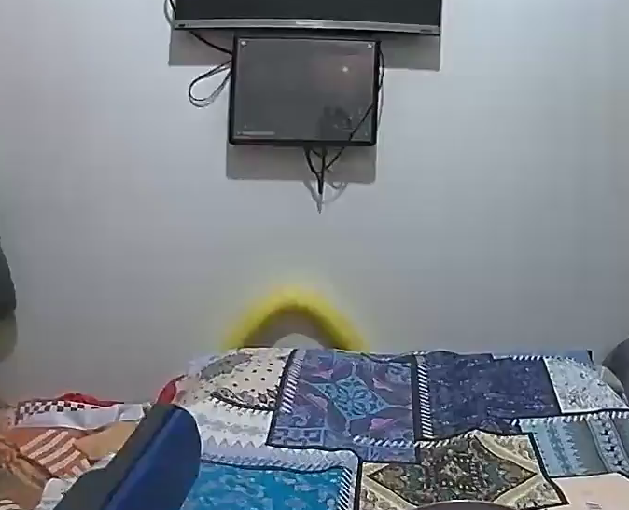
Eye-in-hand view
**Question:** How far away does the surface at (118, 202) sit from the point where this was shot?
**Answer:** 1.57 m

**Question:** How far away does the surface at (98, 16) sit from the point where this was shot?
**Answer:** 1.47 m

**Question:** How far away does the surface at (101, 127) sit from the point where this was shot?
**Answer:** 1.53 m

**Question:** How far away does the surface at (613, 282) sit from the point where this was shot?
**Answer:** 1.64 m

